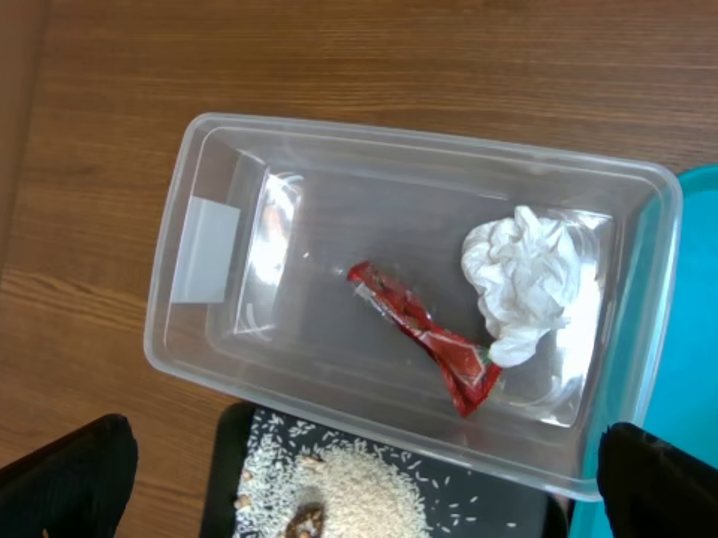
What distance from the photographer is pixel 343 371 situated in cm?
40.8

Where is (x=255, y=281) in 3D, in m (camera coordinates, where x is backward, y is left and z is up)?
(-0.433, 0.092, -0.011)

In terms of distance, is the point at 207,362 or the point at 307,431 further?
the point at 307,431

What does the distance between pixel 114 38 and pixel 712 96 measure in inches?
21.84

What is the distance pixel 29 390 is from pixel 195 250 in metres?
0.312

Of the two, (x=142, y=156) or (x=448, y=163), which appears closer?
(x=448, y=163)

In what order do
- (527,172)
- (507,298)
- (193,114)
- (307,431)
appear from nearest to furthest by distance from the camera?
(527,172)
(507,298)
(307,431)
(193,114)

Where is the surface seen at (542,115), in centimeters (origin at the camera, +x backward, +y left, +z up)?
(-37.3, -14.2, 11.9)

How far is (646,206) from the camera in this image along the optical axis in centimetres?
28.5

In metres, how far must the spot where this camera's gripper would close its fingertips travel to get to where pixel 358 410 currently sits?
0.286

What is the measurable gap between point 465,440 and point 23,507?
30.9cm

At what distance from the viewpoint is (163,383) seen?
47.1 cm

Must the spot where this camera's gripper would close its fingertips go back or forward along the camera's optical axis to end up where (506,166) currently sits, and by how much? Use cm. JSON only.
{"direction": "forward", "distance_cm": 19.8}

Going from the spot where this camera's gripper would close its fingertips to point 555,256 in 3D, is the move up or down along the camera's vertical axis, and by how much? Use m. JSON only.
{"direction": "up", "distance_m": 0.042}

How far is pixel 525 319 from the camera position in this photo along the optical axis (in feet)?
1.027

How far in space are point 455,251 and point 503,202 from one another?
53mm

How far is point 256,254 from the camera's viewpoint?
43.2 cm

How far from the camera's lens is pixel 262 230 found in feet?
1.418

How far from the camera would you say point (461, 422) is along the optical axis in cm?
36.5

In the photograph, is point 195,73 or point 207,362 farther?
point 195,73

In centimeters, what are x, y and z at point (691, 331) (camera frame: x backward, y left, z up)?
(-32.8, -23.0, -4.3)

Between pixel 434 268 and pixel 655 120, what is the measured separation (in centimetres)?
19.4

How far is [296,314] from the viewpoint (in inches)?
16.68

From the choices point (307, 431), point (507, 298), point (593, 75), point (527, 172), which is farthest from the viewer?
point (307, 431)

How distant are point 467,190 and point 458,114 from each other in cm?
6.8

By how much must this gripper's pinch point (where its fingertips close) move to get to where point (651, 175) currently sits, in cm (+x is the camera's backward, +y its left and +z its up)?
(-15.6, -15.3, 8.3)

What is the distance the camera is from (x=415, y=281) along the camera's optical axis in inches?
15.47
